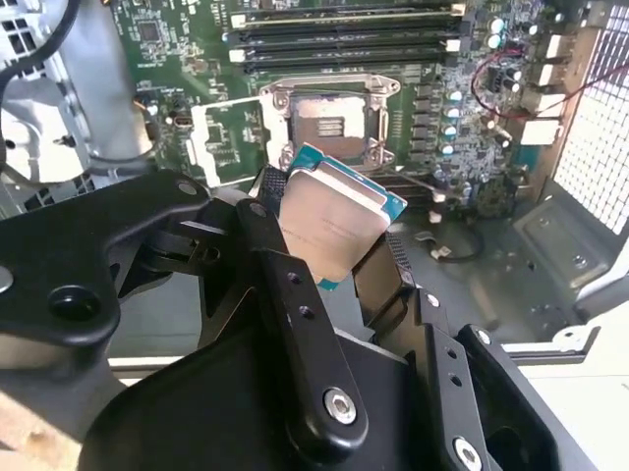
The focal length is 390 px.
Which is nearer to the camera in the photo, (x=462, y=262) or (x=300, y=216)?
(x=300, y=216)

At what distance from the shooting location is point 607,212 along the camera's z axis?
0.234 meters

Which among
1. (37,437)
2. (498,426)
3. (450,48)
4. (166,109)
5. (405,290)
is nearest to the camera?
(37,437)

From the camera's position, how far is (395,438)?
7.1 centimetres

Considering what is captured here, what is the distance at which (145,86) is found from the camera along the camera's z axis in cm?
28.2

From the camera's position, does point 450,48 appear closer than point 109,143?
Yes

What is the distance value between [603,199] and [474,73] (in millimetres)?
121

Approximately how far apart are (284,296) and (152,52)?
10.18 inches

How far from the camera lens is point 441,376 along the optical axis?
3.29 inches

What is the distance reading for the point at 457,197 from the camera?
1.100 feet

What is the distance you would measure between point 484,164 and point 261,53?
195mm

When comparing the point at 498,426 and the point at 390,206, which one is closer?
the point at 498,426

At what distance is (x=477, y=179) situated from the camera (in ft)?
1.070

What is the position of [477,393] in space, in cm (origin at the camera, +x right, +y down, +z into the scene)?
(4.4, 4.3, 10.4)

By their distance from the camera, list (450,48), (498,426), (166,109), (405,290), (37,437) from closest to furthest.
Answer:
(37,437) → (498,426) → (405,290) → (450,48) → (166,109)

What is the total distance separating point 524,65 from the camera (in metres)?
0.271

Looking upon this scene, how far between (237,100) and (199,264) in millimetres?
216

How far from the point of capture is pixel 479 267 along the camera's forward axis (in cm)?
29.9

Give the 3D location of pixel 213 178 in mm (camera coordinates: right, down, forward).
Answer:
(-75, -43, 291)

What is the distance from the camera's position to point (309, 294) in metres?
0.085

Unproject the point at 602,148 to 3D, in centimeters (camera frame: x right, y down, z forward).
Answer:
(17.8, -5.3, 23.6)

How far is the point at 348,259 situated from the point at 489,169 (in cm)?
22.3
